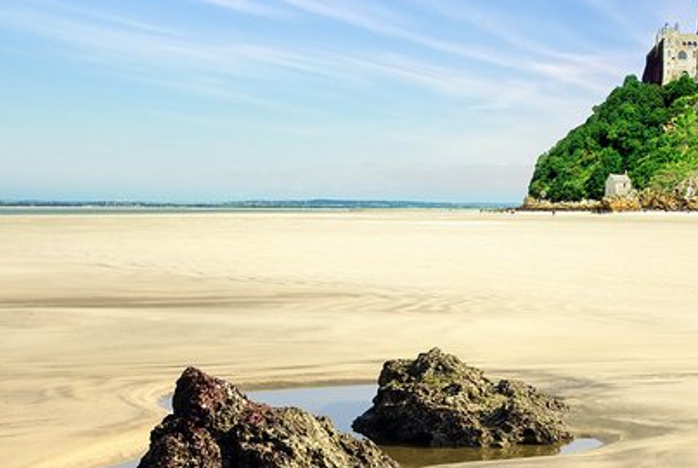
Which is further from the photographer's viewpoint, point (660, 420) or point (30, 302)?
point (30, 302)

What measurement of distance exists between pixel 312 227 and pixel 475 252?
25.1 m

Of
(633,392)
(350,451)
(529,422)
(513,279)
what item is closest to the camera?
(350,451)

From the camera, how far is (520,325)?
40.7ft

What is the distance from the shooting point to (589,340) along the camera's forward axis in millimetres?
11023

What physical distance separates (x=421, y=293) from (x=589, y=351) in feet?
19.7

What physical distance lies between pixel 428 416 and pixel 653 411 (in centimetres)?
190

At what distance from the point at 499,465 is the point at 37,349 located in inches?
254

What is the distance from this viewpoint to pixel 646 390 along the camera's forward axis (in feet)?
26.6

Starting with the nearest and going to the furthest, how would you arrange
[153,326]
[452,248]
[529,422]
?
1. [529,422]
2. [153,326]
3. [452,248]

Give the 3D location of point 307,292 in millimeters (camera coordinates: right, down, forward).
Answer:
(-703, 1014, 16725)

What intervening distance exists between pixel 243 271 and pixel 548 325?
34.1 ft

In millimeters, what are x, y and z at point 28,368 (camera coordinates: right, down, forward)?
(-3060, 1298, 9584)

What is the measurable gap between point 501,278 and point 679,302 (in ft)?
16.2

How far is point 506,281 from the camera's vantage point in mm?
18230

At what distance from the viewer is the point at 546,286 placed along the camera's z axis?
17187 millimetres

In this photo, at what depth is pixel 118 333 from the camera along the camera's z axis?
11.9 m

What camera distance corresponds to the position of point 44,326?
1257 centimetres

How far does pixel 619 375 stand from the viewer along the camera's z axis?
29.2ft

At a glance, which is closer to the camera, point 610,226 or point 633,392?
point 633,392

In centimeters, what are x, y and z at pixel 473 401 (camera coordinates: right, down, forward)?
(91, 122, 689)

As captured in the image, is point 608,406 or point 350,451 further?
point 608,406

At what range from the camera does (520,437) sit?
21.5 ft
